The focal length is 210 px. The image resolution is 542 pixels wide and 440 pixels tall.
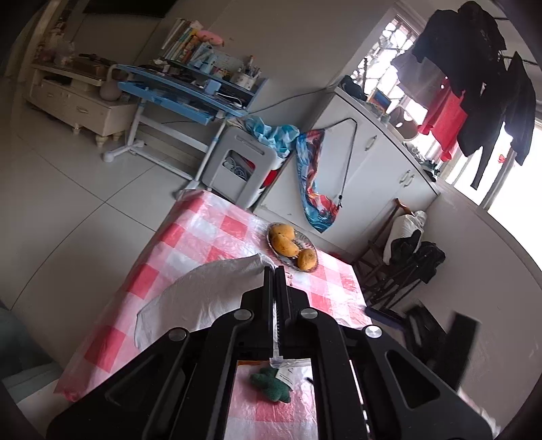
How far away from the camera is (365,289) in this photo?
1.373 meters

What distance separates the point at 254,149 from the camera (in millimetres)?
1135

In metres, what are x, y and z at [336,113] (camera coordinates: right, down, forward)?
(0.394, -0.631, 1.080)

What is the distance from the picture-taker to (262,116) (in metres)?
1.300

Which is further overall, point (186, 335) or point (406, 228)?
point (406, 228)

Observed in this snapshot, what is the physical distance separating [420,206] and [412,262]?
646 millimetres

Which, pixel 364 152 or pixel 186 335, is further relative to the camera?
pixel 364 152

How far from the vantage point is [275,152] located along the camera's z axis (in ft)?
3.667

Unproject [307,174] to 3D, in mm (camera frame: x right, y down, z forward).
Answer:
(223, -276, 1216)

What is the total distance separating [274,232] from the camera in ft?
1.574

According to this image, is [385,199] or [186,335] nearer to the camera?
[186,335]

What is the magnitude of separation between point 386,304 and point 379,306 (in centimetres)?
9.5

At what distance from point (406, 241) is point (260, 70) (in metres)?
1.473

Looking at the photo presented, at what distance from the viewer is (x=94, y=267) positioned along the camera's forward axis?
0.537m

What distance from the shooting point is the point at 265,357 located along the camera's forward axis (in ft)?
0.207

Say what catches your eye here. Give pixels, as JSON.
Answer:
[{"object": "crumpled white plastic bag", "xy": [203, 294]}]

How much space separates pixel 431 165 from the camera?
1.203m

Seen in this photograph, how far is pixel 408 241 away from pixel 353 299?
0.940 metres
